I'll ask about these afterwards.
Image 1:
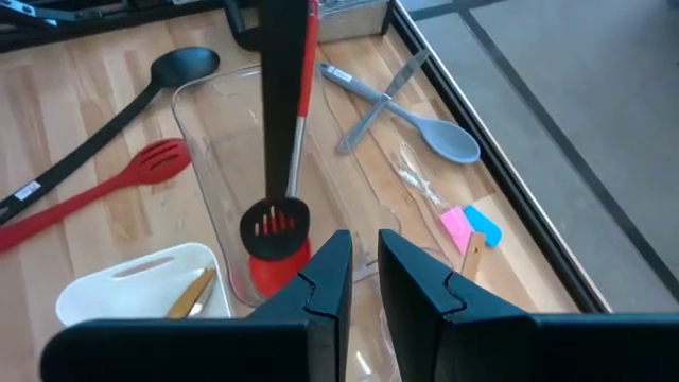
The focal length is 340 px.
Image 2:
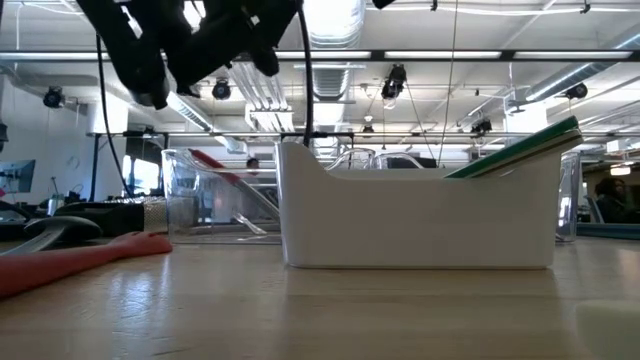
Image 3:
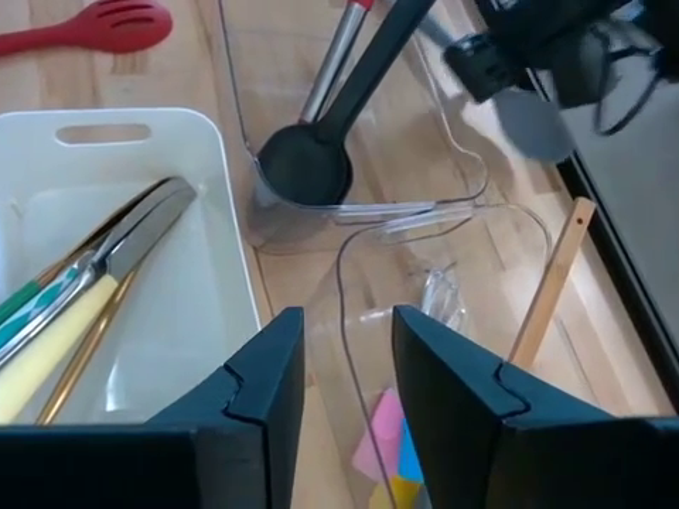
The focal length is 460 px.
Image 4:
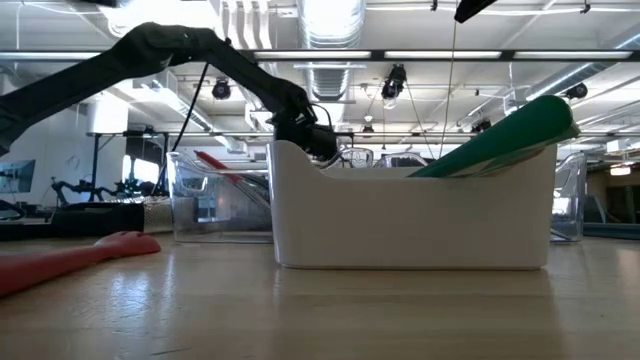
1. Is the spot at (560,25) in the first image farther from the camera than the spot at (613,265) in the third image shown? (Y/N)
Y.
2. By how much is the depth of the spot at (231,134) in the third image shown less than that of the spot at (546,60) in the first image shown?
146.0 centimetres.
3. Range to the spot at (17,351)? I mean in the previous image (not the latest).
~21.7 centimetres.
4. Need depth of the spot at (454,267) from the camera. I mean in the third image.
~42.2 centimetres.
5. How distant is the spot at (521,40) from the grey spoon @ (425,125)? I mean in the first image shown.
~178.3 centimetres.
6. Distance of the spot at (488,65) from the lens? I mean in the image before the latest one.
~39.5 centimetres.
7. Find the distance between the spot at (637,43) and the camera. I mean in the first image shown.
~200.2 centimetres.
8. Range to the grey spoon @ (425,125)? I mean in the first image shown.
~49.8 centimetres.
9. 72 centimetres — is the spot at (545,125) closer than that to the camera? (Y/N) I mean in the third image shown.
Y.
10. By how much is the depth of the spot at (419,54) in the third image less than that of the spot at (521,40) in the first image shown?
136.9 centimetres.
